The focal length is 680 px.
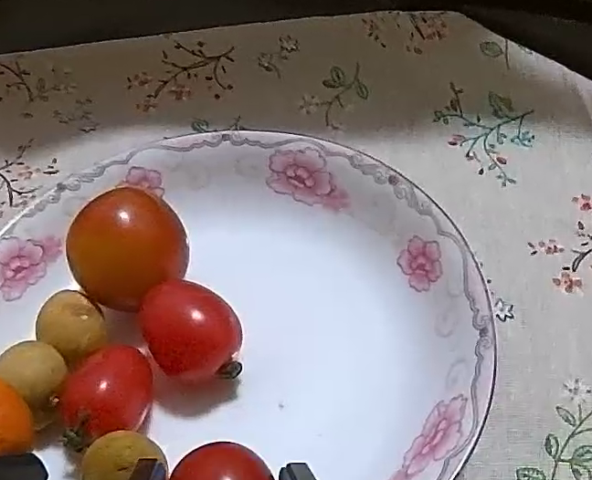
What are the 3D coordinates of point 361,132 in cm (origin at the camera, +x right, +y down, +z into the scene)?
(3.0, -4.9, 31.0)

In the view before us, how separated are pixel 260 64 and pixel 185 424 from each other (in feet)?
0.622

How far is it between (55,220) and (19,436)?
10.2 centimetres

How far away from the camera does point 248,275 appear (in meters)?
0.246

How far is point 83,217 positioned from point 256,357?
2.95 inches

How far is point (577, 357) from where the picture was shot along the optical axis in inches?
8.63

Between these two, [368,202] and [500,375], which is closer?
[500,375]

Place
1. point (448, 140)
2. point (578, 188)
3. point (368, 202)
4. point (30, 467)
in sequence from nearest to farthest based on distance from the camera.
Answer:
point (30, 467)
point (368, 202)
point (578, 188)
point (448, 140)

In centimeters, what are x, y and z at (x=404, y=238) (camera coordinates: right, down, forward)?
(3.7, -0.1, 23.1)

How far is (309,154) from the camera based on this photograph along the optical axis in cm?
25.4

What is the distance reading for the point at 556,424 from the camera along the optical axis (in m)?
0.203

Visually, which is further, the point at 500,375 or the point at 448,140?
the point at 448,140

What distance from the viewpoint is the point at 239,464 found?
5.17 inches

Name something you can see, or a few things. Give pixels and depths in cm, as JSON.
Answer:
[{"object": "tablecloth", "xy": [578, 199], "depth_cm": 27.0}]

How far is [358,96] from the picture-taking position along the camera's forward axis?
0.317m

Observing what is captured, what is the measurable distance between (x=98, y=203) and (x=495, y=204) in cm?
15.6

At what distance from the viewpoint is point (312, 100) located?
1.055 feet

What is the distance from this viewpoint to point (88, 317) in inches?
8.48
